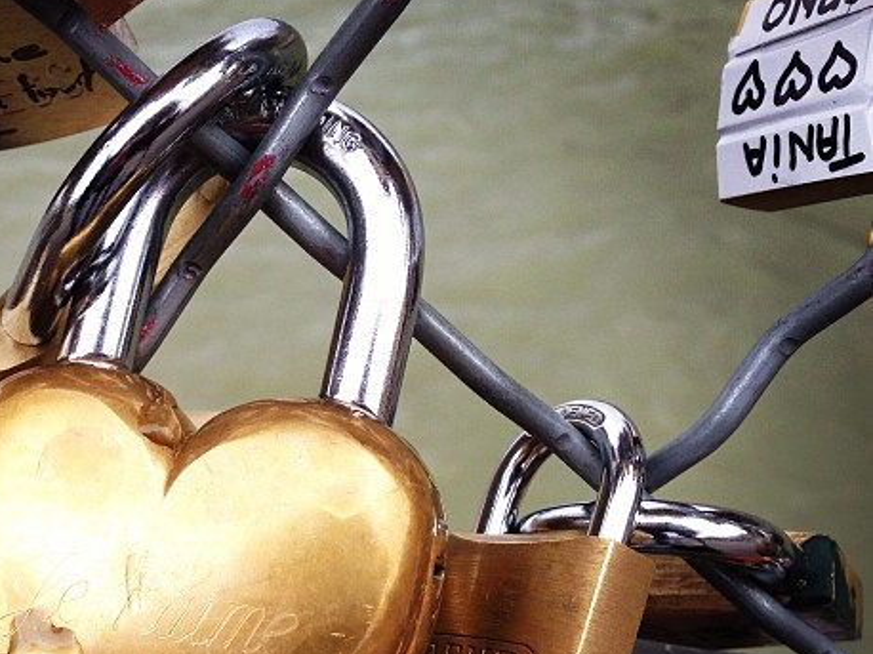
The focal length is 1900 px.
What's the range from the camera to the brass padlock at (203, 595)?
about 0.213 m
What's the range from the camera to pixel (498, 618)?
about 0.236 m
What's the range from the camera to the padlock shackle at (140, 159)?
about 0.231 m
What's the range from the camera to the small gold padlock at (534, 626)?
about 0.233 m
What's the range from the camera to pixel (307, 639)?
about 0.213 m
